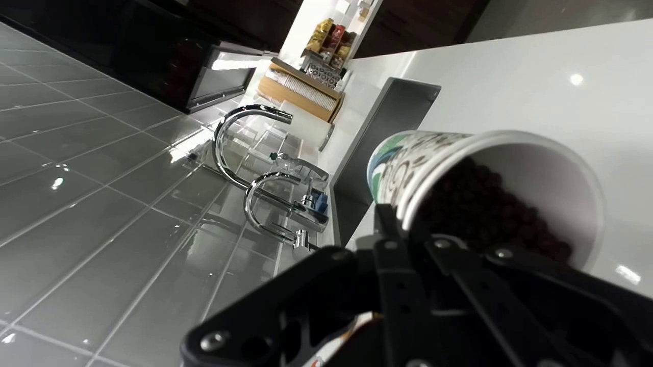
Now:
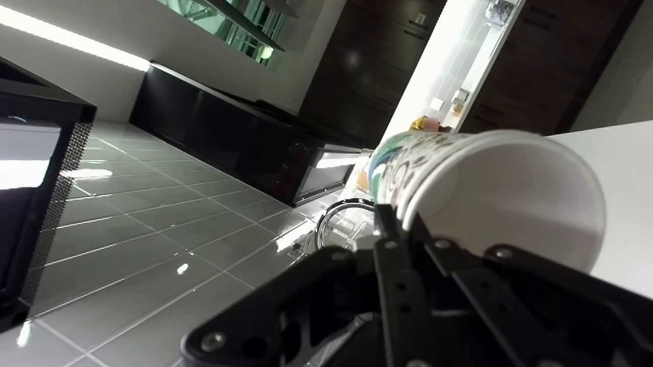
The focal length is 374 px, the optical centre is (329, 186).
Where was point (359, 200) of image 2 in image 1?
[261, 106]
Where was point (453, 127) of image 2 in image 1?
[358, 34]
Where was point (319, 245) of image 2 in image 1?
[218, 156]
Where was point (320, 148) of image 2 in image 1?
[215, 46]
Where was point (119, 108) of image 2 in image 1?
out of view
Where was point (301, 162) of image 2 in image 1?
[194, 62]
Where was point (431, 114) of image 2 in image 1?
[337, 17]
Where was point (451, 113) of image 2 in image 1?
[357, 18]
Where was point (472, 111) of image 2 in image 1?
[377, 17]
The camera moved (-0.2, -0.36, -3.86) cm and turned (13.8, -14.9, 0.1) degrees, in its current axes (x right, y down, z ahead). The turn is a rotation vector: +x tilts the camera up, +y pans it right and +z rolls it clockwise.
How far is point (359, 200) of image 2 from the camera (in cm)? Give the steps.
In image 1: (261, 106)
Lens distortion: small
Corrected for the turn = (261, 106) rotated by (-13.8, 14.9, -0.1) degrees = (360, 198)
Shift in y = 198 - 200 = -2 px, too small to triangulate
Depth by eye ≈ 107.5 cm
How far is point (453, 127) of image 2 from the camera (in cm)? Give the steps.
In image 1: (358, 34)
Lens distortion: small
Corrected for the turn = (358, 34) rotated by (-13.8, 14.9, -0.1) degrees = (455, 126)
Shift in x = 455 - 453 = 2 px, too small to triangulate
Depth by eye ≈ 359.8 cm
